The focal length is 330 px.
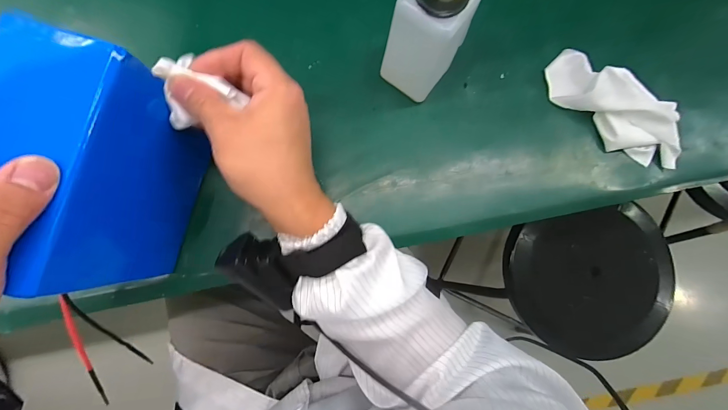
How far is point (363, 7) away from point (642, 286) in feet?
2.07

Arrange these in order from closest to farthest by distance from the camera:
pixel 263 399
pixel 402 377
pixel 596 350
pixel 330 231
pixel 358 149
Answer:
pixel 330 231
pixel 402 377
pixel 358 149
pixel 263 399
pixel 596 350

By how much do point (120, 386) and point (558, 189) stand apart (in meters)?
1.26

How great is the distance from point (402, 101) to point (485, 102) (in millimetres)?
84

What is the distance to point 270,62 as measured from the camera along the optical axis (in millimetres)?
223

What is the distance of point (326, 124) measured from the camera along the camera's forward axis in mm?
328

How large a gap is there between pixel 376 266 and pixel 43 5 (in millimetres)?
411

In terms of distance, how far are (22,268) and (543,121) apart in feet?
1.34

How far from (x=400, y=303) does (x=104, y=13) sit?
15.78 inches

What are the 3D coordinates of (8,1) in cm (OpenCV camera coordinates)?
(-34.3, -19.6, 31.4)

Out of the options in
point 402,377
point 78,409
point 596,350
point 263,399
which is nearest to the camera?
point 402,377

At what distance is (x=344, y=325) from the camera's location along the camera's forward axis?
25.6cm

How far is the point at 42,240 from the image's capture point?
17.0 cm

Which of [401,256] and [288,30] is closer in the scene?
[401,256]

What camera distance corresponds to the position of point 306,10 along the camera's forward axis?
1.130 ft

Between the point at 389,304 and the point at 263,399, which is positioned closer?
the point at 389,304

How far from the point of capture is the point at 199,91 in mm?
223

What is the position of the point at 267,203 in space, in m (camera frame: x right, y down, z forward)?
(-0.065, -0.001, 0.221)

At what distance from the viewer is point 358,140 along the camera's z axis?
0.33 m

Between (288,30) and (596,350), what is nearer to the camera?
(288,30)

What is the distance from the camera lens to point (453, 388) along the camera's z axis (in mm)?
246

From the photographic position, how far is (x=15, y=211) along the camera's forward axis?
15.4cm

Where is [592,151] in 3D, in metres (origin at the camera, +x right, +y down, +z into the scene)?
(0.230, -0.053, 0.328)
